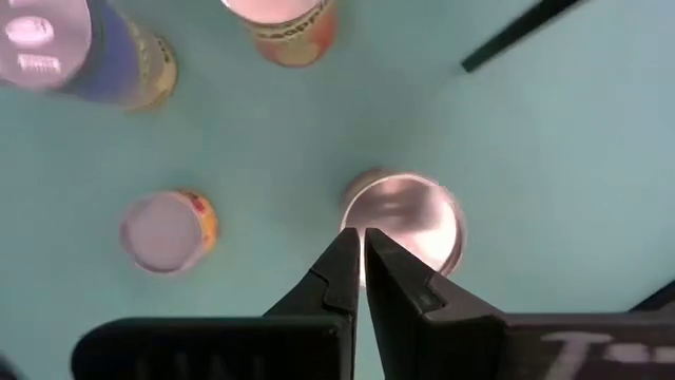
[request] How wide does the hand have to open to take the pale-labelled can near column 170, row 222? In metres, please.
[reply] My estimate is 0.069 m.
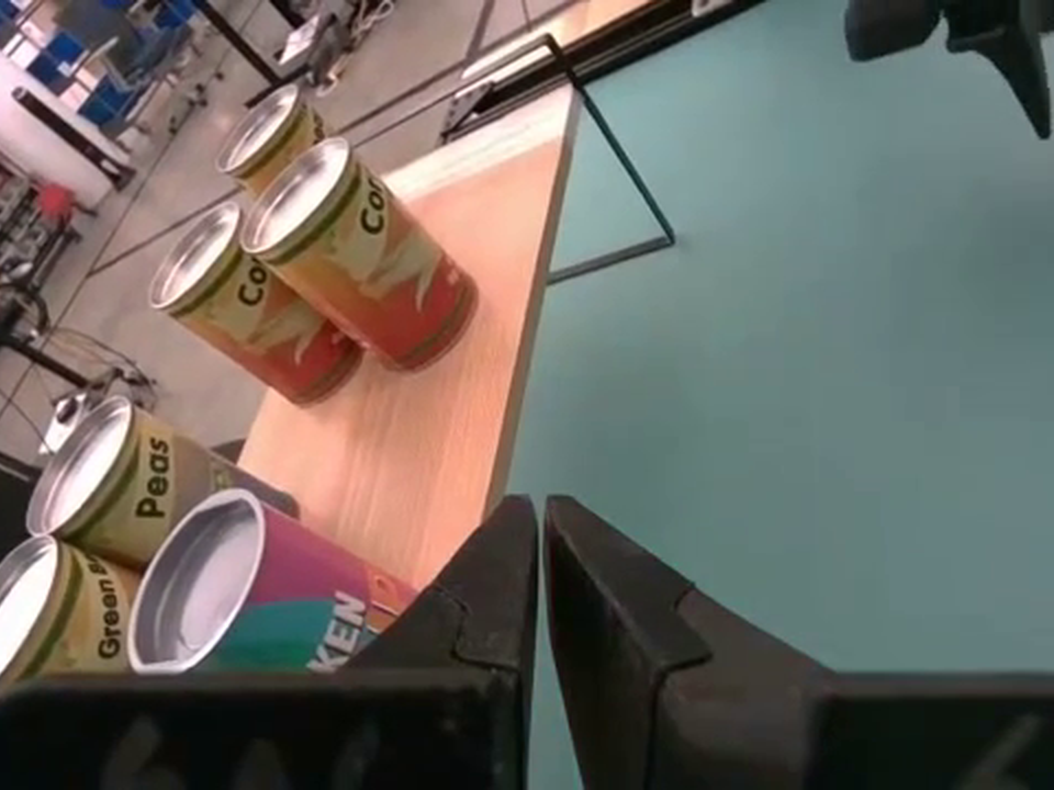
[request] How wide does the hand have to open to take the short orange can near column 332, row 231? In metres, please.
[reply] My estimate is 0.061 m.
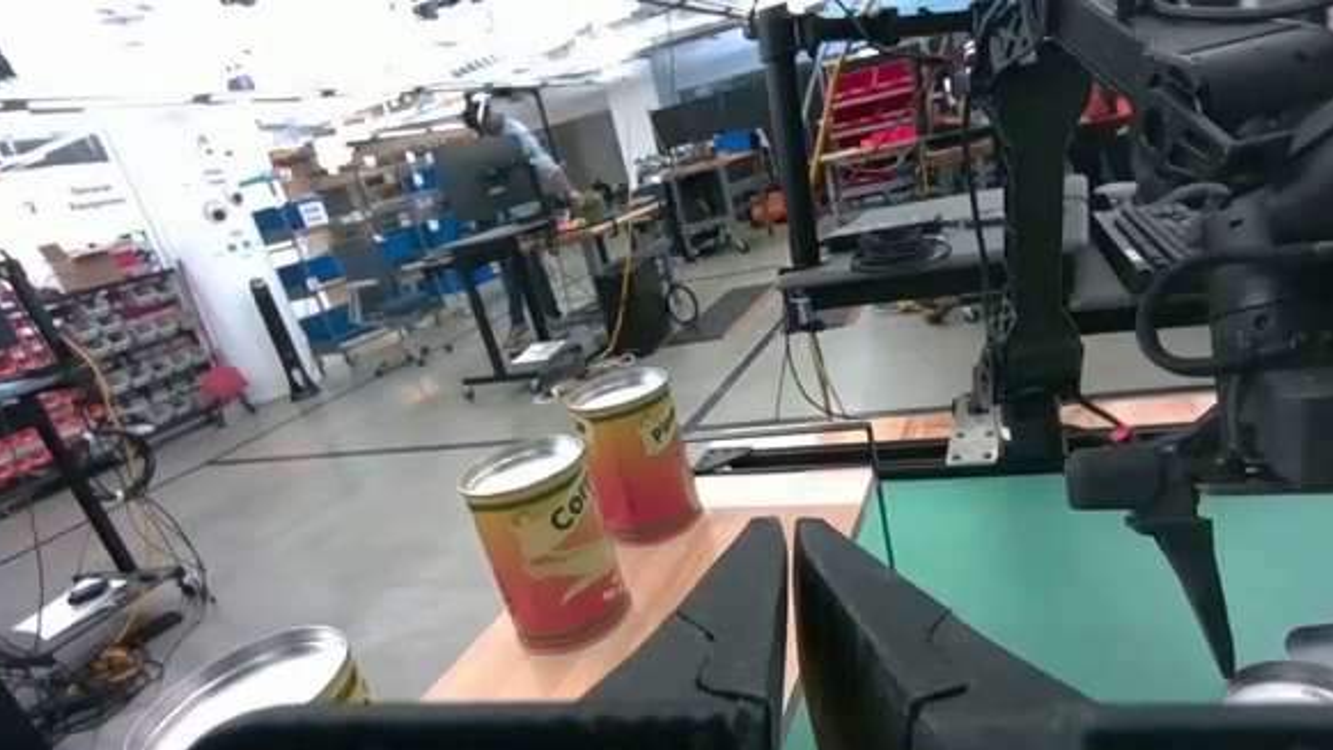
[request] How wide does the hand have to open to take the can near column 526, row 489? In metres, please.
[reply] My estimate is 0.060 m.
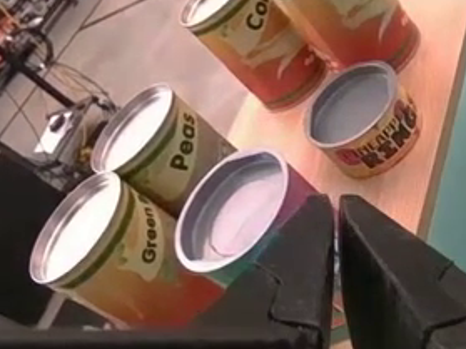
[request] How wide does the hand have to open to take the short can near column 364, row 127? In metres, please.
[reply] My estimate is 0.065 m.
